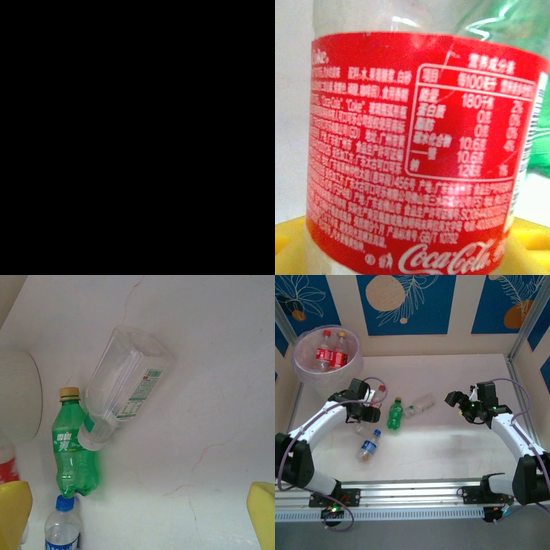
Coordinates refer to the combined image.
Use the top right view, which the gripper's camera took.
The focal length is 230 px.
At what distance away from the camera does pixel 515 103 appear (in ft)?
0.172

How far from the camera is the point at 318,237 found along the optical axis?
6.0 cm

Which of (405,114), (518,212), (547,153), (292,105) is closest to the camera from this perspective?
(405,114)

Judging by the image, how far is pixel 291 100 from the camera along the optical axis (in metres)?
0.172

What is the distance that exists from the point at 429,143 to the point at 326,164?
0.027 meters

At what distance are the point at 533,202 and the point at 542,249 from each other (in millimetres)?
151

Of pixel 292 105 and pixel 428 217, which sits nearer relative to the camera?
pixel 428 217

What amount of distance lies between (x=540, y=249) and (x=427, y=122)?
5.9 cm

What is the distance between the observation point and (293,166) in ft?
0.577

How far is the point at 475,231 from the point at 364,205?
0.027 meters

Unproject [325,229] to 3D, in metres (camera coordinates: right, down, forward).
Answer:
(-0.023, 0.024, 0.058)

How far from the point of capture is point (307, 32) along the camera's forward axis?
0.170 m

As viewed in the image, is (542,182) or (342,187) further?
(542,182)

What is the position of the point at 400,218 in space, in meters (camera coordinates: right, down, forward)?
(-0.003, 0.018, 0.051)

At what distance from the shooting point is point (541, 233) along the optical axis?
0.072 metres

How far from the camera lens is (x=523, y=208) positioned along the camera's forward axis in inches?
8.07

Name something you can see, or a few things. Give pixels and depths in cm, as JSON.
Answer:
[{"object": "Coca-Cola bottle", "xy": [422, 143], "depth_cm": 4.9}]

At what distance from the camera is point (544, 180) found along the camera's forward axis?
0.205 meters
